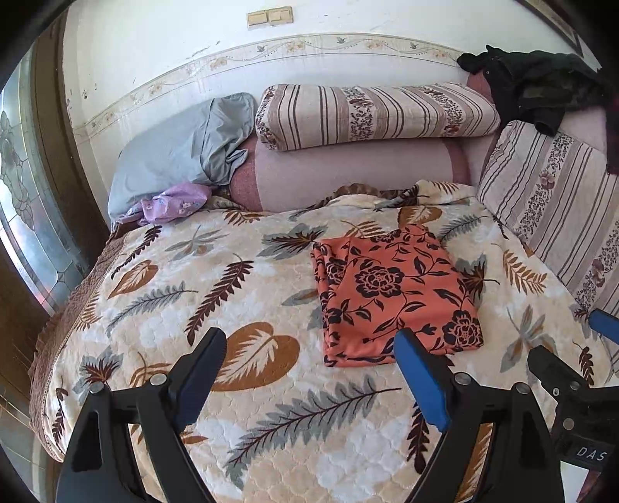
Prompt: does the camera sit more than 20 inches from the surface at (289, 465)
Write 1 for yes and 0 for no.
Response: 0

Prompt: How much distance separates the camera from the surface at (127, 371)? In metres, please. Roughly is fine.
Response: 0.29

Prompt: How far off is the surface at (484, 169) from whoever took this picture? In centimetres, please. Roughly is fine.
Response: 58

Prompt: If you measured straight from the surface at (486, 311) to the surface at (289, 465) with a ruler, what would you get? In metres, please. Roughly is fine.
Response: 0.38

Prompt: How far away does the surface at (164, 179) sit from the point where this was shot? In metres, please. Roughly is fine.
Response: 0.63

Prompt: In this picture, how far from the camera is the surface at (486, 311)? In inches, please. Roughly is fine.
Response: 13

